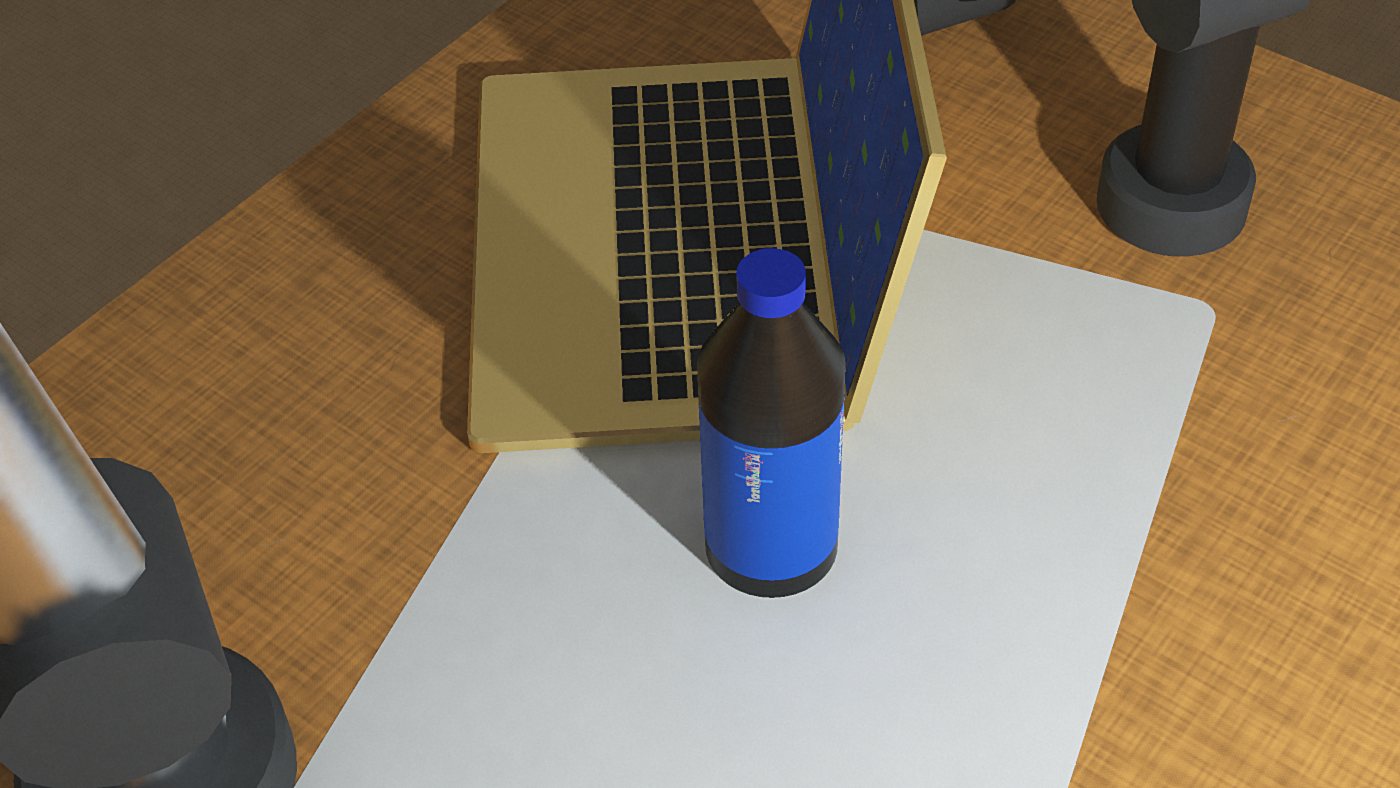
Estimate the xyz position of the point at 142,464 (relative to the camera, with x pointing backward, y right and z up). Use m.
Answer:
(-1.020, -0.299, -0.038)

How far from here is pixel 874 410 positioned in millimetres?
1030

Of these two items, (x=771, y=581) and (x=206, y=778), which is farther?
(x=771, y=581)

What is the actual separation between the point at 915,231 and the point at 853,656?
0.208 metres

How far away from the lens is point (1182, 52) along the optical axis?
101.7 centimetres

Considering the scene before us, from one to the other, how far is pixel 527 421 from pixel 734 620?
6.46 inches

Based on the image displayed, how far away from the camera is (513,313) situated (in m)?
1.070

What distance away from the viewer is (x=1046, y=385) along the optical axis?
40.88 inches

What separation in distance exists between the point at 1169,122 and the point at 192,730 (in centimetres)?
61.3

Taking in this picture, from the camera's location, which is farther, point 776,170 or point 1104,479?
point 776,170

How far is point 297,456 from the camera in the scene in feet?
3.348

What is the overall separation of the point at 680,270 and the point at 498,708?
0.296m

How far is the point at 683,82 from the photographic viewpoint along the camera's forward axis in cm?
119.9

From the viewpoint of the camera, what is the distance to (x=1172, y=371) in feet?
3.420

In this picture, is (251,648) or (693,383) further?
(693,383)

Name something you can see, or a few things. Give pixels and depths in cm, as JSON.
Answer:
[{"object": "bottle", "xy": [771, 434], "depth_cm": 85.5}]

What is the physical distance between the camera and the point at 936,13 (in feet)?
3.854

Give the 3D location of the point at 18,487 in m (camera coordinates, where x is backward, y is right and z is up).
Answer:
(-0.678, -0.243, -0.033)
